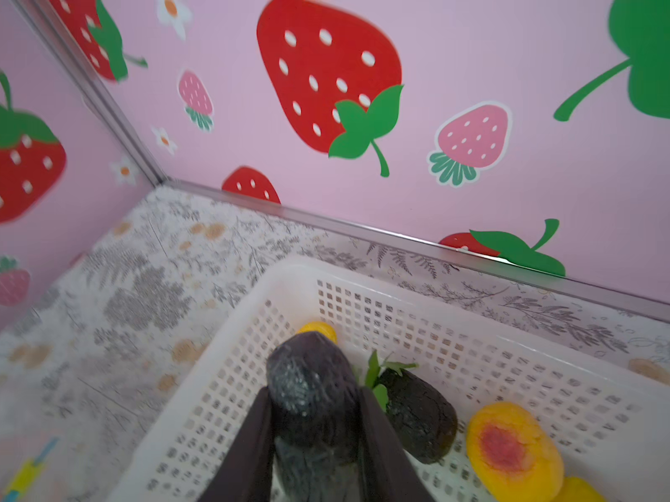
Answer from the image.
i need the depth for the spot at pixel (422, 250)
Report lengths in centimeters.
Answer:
41.5 centimeters.
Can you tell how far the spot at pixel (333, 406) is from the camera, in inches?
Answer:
3.2 inches.
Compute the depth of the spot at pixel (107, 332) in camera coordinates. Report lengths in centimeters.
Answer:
40.2 centimeters.
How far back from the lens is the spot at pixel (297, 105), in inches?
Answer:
14.5 inches.
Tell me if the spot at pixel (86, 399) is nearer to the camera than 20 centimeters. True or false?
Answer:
False.
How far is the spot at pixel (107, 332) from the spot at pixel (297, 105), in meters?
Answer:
0.416 meters.
